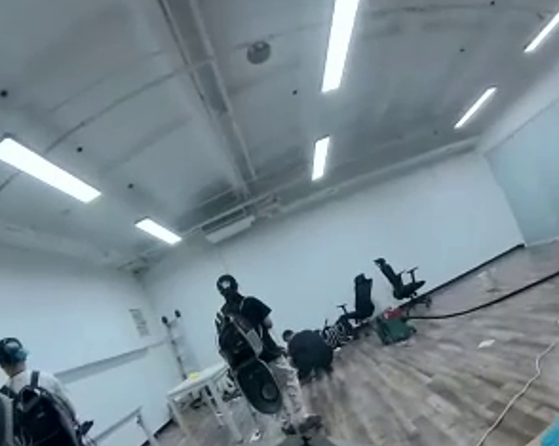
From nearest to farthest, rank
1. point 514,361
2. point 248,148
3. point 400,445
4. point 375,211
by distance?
point 400,445, point 514,361, point 248,148, point 375,211

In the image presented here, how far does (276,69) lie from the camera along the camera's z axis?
3.46m

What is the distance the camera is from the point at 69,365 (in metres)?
2.93

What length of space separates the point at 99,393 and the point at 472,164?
8198 mm

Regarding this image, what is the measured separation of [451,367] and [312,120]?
13.335 feet

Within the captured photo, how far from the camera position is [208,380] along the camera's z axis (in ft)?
8.47

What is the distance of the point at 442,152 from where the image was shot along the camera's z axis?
19.267 feet

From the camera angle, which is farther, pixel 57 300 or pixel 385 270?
pixel 385 270

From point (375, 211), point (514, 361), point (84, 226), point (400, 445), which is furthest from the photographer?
point (375, 211)

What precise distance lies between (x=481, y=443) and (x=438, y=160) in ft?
20.03

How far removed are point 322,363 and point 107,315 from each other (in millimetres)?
3497

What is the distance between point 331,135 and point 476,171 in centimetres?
345.8

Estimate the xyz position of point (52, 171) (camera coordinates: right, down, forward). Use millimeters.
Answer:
(-1882, -513, 2154)

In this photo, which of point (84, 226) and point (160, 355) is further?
point (160, 355)

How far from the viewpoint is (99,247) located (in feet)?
14.48

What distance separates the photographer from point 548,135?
402.7 cm

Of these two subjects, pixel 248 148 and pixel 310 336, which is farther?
pixel 248 148

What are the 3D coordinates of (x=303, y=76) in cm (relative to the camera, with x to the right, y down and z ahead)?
(28.3, -193.9, 376.1)

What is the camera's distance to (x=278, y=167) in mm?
5550

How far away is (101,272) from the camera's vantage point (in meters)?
4.59

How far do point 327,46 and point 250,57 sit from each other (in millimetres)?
672

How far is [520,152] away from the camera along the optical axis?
15.756 feet

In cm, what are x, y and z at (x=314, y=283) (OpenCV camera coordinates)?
(68.6, 117.4, 550.3)
